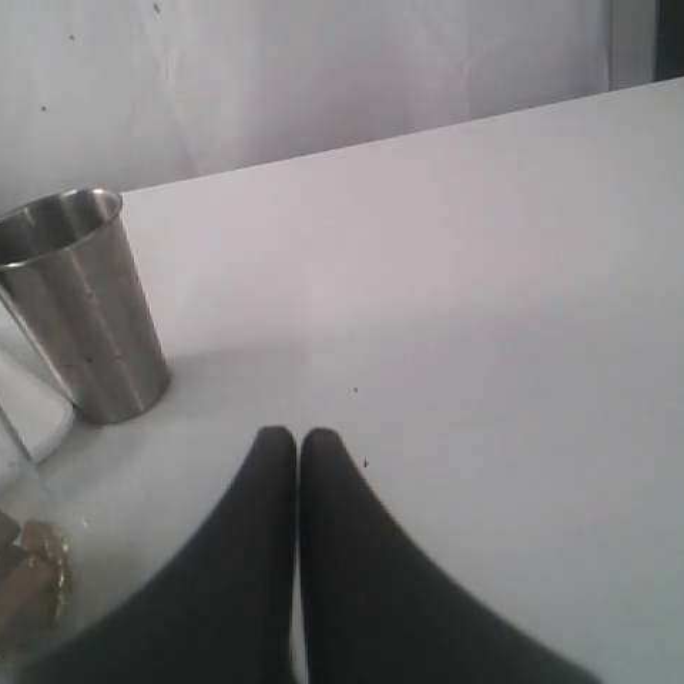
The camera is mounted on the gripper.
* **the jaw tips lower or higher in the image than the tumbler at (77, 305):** lower
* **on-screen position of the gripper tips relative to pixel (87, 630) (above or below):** above
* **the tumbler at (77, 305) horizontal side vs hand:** left
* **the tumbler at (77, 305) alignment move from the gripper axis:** left: 119 mm, down: 64 mm
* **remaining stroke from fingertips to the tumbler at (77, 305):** 280 mm
